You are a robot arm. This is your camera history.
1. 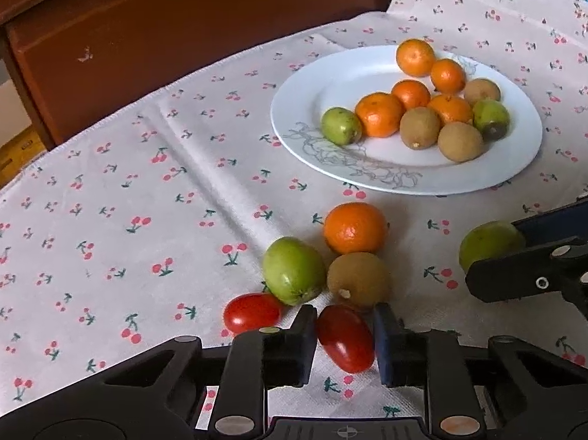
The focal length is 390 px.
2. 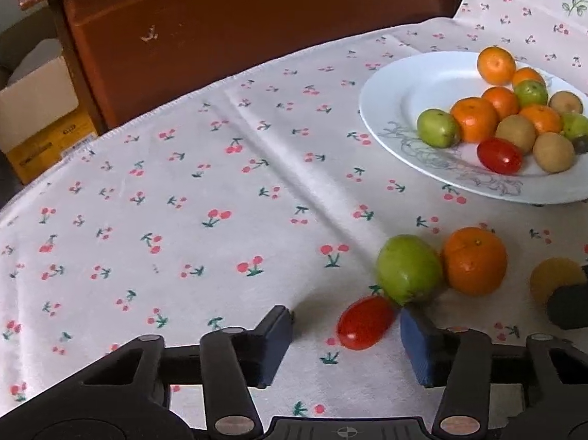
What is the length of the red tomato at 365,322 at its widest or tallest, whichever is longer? 2.9 cm.
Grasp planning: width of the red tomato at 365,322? 2.0 cm.
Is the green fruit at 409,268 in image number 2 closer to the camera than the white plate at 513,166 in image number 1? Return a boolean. True
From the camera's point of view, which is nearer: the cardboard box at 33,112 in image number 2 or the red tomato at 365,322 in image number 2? The red tomato.
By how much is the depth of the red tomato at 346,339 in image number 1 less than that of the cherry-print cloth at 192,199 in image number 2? 8.6 cm.
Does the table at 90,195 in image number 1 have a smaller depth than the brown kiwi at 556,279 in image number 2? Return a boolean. False
